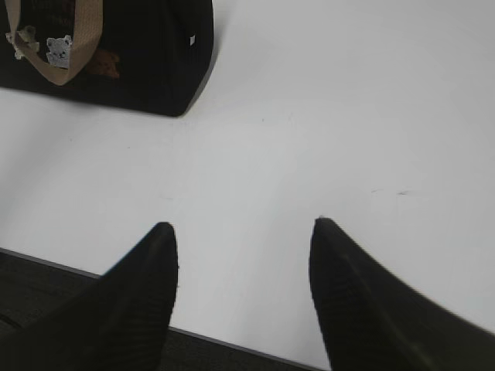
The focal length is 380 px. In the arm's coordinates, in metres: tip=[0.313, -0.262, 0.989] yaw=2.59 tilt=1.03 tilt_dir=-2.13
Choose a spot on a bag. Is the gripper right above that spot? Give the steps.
Bag: pixel (138, 54)
Spot straight below the gripper: (241, 361)
Offset right in the image ≈ -0.098 m
Offset up in the image ≈ 0.258 m
Image right, in the arm's axes = (cos(yaw), sin(yaw)) = (cos(2.59), sin(2.59)) = (-0.852, 0.524)
Image up, in the arm's axes = (-sin(yaw), cos(yaw)) = (-0.524, -0.852)
Move = offset right · image right + offset up · image up = -0.098 · (-0.852, 0.524) + 0.258 · (-0.524, -0.852) = (-0.052, -0.271) m
Target = tip + move = (0.313, -0.262) + (-0.052, -0.271) = (0.261, -0.533) m
Distance to move = √((-0.052)² + (-0.271)²) = 0.276 m
Lined up (within 0.02 m)? 0.276 ≥ 0.02, so no
